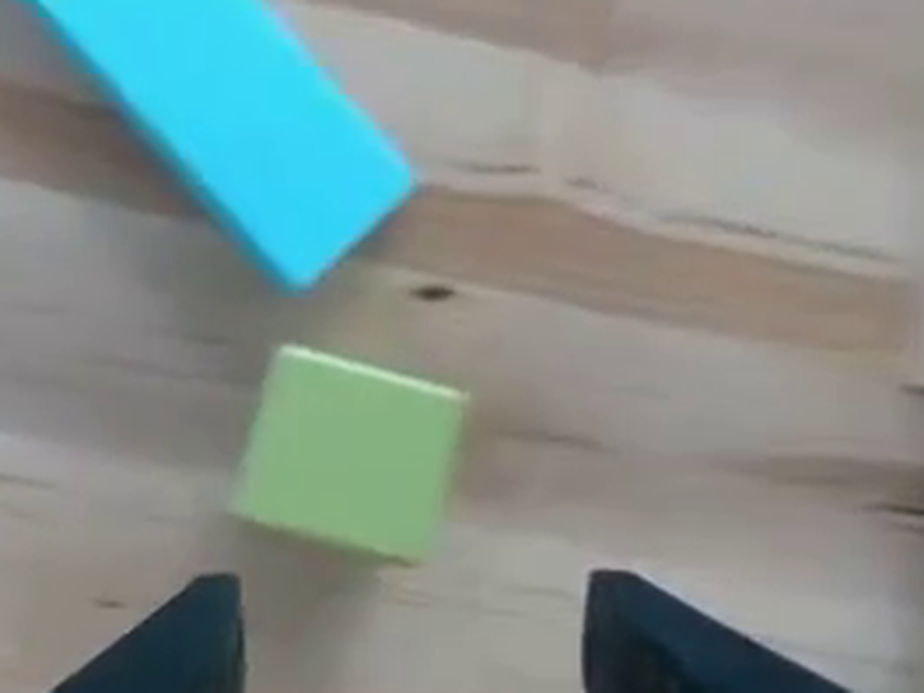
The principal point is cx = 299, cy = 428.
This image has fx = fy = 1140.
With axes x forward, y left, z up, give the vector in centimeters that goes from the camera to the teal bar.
(19.3, 2.5, 6.7)
